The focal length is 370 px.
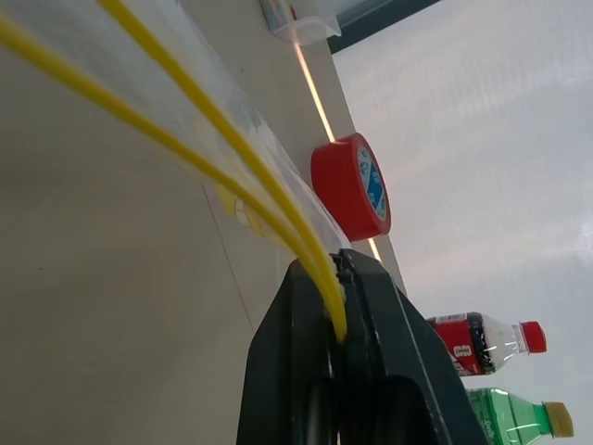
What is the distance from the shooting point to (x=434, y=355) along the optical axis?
60 millimetres

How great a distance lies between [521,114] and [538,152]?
0.244ft

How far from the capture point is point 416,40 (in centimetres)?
69.5

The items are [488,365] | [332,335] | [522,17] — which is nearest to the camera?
[332,335]

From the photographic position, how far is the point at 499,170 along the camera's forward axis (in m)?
0.666

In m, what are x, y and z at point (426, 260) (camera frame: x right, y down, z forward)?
(0.272, 0.078, 0.745)

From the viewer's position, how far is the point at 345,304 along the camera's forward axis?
6.9 centimetres

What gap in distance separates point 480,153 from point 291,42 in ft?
1.464

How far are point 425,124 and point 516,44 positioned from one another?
7.68 inches

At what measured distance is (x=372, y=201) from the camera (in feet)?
1.340

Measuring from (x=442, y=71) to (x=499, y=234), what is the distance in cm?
32.3

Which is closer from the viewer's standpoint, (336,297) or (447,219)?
(336,297)

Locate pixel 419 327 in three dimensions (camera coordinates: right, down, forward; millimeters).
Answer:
(22, 18, 64)

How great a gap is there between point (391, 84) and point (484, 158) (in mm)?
232

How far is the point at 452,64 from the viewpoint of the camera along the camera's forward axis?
67.5 centimetres

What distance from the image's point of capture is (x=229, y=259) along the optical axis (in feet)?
0.698

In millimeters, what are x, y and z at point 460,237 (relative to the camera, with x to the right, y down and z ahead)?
(325, 29, 705)

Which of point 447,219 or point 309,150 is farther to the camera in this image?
point 447,219

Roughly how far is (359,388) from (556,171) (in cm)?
73.8

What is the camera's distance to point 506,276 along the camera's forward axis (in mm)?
677

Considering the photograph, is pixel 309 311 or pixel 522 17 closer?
pixel 309 311

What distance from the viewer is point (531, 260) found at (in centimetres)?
65.9

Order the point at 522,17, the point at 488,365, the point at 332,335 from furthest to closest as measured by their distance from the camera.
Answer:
the point at 522,17 > the point at 488,365 > the point at 332,335
